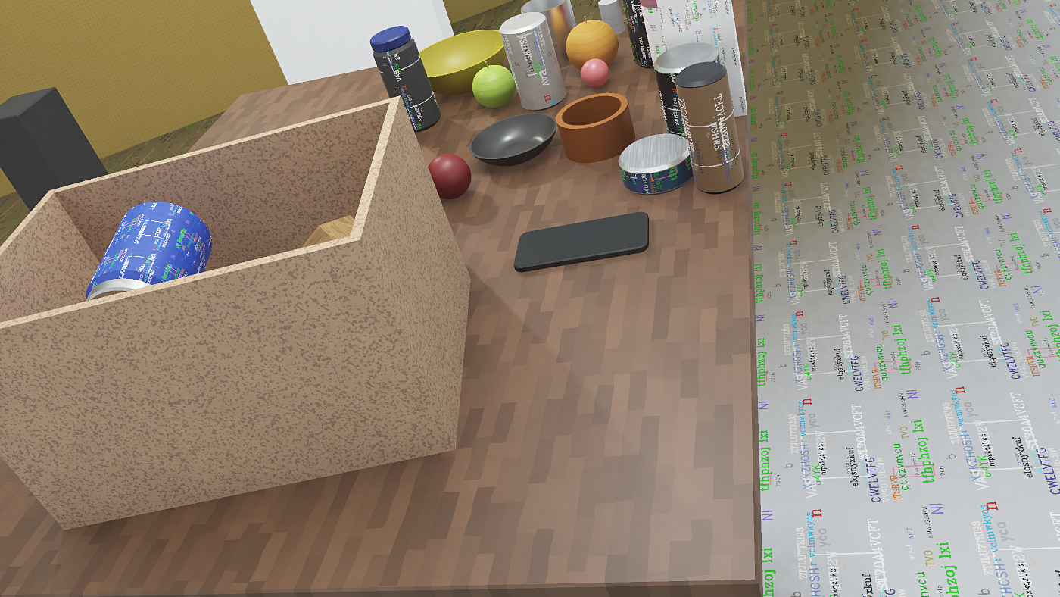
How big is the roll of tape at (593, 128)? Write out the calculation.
Physical size ≈ 8.8 cm
Endpoints: (561, 138), (630, 118)
Apparent size = √((630 - 561)² + (138 - 118)²) = 72 px
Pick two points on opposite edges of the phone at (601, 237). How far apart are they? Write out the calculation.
Physical size ≈ 14.4 cm
Endpoints: (517, 252), (648, 230)
Apparent size = √((648 - 517)² + (252 - 230)²) = 133 px
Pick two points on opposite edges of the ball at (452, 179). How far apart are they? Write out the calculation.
Physical size ≈ 5.3 cm
Endpoints: (443, 154), (459, 195)
Apparent size = √((459 - 443)² + (195 - 154)²) = 44 px
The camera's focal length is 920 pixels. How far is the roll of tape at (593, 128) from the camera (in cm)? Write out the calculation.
Depth = focal length × physical size / apparent size = 920 × 8.8 / 72 = 112.4 cm
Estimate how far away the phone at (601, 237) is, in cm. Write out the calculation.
Depth = focal length × physical size / apparent size = 920 × 14.4 / 133 = 99.6 cm
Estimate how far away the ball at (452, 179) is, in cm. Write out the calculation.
Depth = focal length × physical size / apparent size = 920 × 5.3 / 44 = 110.8 cm
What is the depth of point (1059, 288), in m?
1.89
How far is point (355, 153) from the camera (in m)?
0.91
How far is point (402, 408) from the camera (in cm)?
76.4
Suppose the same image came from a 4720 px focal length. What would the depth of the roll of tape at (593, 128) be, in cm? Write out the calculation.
Depth = focal length × physical size / apparent size = 4720 × 8.8 / 72 = 576.9 cm
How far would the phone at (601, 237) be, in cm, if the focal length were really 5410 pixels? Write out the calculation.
Depth = focal length × physical size / apparent size = 5410 × 14.4 / 133 = 585.7 cm
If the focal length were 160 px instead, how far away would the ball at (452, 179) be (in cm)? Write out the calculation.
Depth = focal length × physical size / apparent size = 160 × 5.3 / 44 = 19.3 cm
